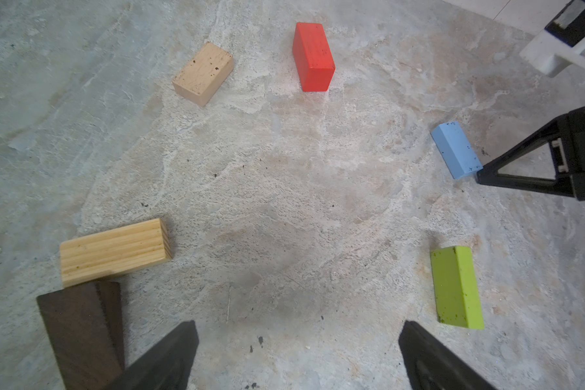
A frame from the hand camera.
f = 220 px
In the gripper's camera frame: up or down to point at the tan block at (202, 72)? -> up
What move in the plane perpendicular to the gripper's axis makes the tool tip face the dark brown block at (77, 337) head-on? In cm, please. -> left: 13.2 cm / down: 3.6 cm
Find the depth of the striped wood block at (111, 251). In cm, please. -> 14.9 cm
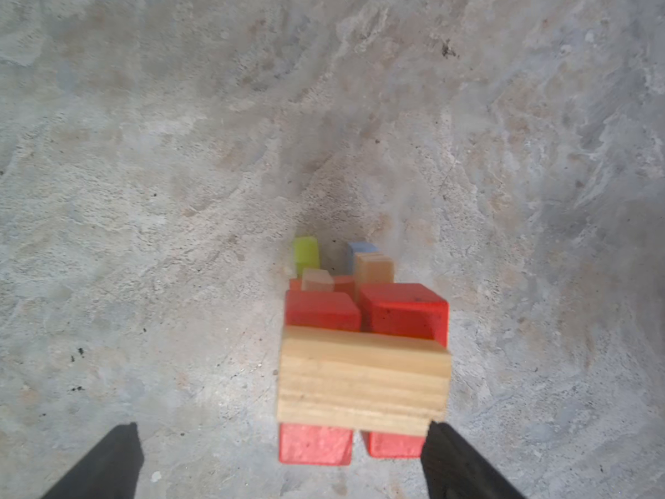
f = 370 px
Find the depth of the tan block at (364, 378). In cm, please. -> 13.1 cm
